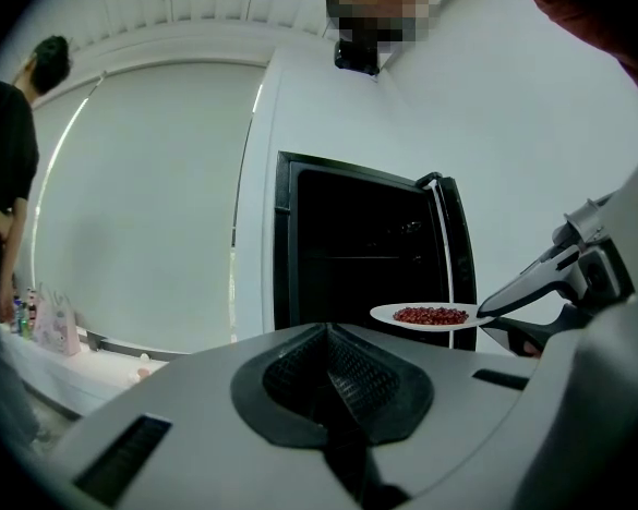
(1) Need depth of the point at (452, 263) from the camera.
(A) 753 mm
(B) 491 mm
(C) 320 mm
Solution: (C) 320 mm
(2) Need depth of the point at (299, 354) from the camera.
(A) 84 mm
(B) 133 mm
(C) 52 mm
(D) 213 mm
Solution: (A) 84 mm
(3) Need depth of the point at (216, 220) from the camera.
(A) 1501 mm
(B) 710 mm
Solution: (B) 710 mm
